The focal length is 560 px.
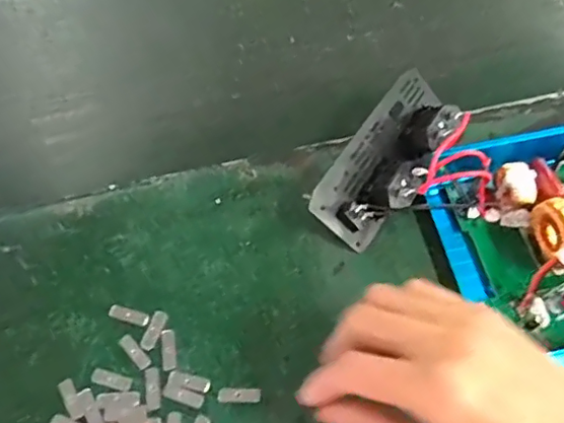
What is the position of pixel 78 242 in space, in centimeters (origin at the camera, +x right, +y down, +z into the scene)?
(-14.4, 2.2, 40.4)

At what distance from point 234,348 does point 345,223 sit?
0.110 m

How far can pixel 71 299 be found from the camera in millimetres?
386

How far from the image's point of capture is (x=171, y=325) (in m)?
0.374

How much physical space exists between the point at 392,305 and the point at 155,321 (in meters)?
0.171

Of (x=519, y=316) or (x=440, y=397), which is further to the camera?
(x=519, y=316)

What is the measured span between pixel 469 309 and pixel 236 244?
177 mm

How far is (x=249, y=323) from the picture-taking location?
370 millimetres

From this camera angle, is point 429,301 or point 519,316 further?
point 519,316

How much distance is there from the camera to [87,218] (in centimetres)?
41.1

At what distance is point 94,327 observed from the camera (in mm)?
377

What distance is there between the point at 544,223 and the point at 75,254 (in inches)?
12.36

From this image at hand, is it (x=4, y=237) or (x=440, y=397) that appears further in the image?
(x=4, y=237)

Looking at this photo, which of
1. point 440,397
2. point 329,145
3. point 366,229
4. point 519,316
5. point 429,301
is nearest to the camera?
point 440,397

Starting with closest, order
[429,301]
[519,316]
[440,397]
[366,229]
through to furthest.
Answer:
[440,397]
[429,301]
[519,316]
[366,229]

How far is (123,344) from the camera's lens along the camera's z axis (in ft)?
1.211

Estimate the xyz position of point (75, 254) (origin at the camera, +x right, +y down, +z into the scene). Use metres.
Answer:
(-0.144, 0.030, 0.399)

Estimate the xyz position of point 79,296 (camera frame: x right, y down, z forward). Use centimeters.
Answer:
(-13.7, 5.8, 38.7)

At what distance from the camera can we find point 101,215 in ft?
1.349

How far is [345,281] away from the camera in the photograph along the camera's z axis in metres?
0.378

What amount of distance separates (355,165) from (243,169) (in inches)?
3.37

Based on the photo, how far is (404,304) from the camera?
0.275 metres

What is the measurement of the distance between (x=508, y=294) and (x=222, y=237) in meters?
0.194
